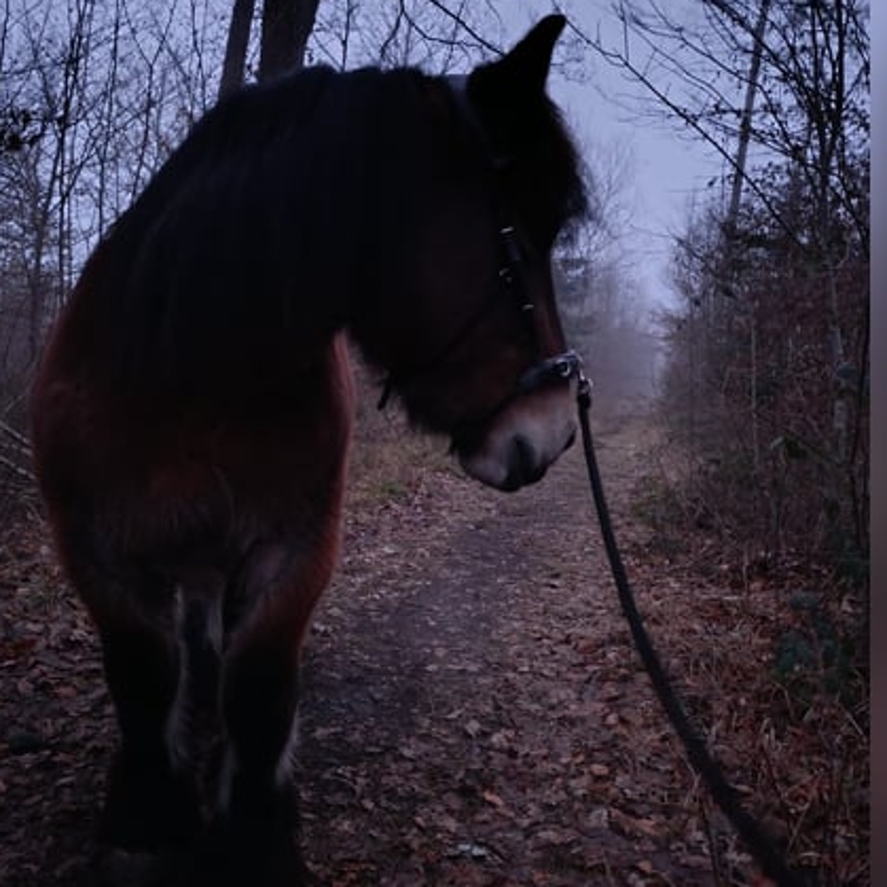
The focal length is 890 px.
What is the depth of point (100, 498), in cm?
194.0
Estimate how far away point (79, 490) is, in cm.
196.1
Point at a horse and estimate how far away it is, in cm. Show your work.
Position in the image: (274, 415)
Edges: (115, 873), (420, 73)
Size in the image = sqrt((420 - 115)^2 + (873 - 73)^2) = 856 px
Physical size: about 174.7 cm
Depth = focal length * physical size / size in the image = 890 * 174.7 / 856 = 181.6 cm
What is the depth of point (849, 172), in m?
2.28
